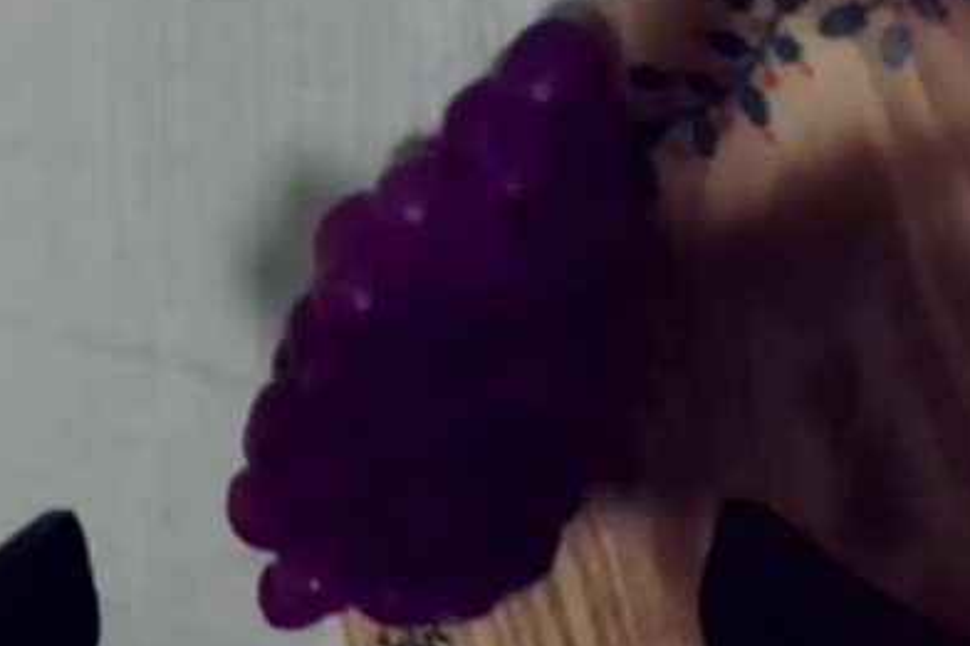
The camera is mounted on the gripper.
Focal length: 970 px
- object width the grapes @ (444, 384): 6 centimeters
